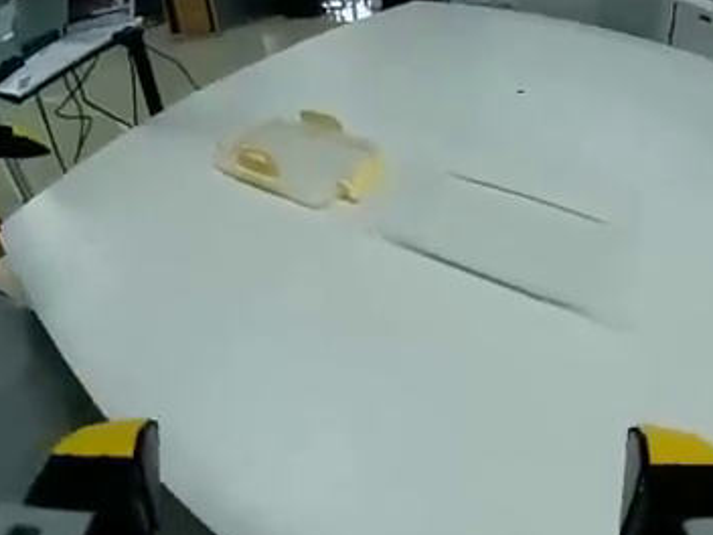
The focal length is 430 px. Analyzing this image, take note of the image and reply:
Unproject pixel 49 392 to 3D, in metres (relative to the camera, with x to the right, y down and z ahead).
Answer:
(-0.240, 0.103, 0.261)

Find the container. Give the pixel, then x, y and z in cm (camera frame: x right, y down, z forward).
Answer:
[294, 161], at (-6.6, -11.0, 43.4)

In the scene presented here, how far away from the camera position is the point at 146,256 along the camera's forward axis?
14.16 inches

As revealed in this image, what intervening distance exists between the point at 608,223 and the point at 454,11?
89.9 centimetres

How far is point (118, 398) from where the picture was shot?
0.840 feet

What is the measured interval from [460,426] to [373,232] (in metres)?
0.18

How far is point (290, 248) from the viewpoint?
0.35 m

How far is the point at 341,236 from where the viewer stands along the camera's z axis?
0.35m

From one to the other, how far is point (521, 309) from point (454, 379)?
0.07 m

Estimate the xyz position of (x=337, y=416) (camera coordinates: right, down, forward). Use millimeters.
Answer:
(-12, 87, 239)

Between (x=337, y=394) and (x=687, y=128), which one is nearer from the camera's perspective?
(x=337, y=394)

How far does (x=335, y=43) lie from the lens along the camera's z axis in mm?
783

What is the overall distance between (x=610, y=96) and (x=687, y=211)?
280 millimetres

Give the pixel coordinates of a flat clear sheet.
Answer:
[519,242]

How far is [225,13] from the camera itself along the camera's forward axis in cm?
388.0

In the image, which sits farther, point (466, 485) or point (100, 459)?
point (466, 485)

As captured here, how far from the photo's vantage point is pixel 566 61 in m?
0.62

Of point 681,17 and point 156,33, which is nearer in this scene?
point 681,17

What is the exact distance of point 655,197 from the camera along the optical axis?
1.112 feet
